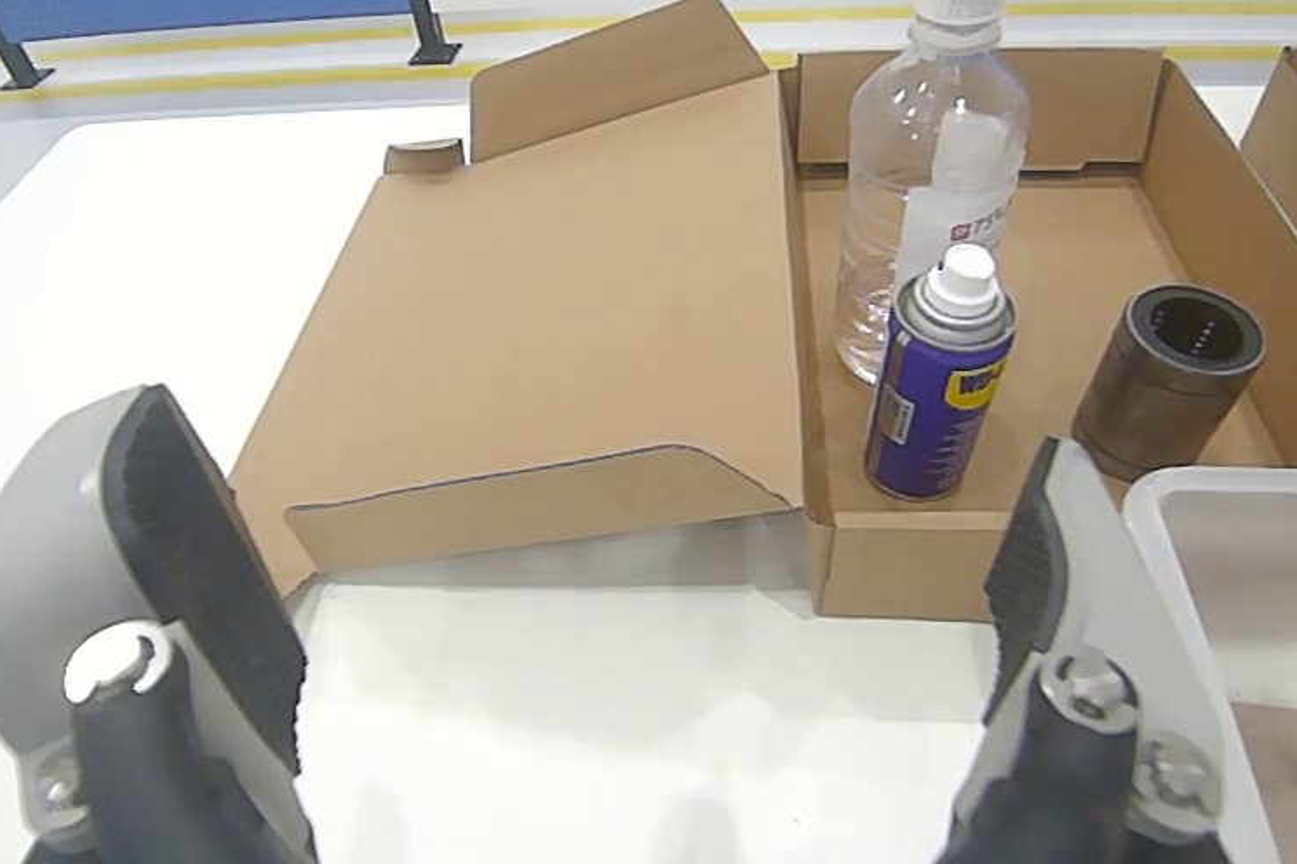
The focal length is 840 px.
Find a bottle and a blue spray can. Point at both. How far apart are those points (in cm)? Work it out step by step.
Bottle: pixel (935, 129), depth ≈ 30.0 cm
Blue spray can: pixel (951, 326), depth ≈ 28.8 cm
Offset in the image plane ≈ 7.2 cm
Depth offset = 30.0 - 28.8 = 1.2 cm
Distance = √(offset in the image plane² + depth offset²) = √(7.2² + 1.2²) = 7.3 cm
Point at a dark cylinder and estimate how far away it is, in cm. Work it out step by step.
Location: (1182, 352)
Opposite edges: (1108, 347), (1221, 421)
Apparent span = √((1221 - 1108)² + (421 - 347)²) = 135 px
Actual span ≈ 4.9 cm
Depth = focal length × actual span / apparent span = 840 × 4.9 / 135 = 30.5 cm
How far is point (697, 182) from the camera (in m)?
0.435
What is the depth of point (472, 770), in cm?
30.2
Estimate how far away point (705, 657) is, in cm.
32.2
